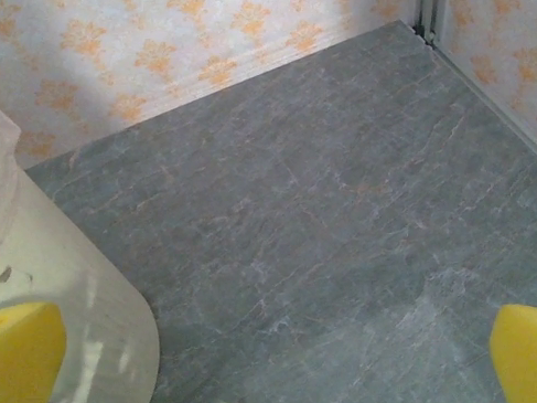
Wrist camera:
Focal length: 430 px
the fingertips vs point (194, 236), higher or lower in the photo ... lower
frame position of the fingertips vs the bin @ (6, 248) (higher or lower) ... lower
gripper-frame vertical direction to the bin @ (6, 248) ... down
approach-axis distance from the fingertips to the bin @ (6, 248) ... 12.8 cm
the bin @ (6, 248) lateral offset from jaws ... 15.4 cm left
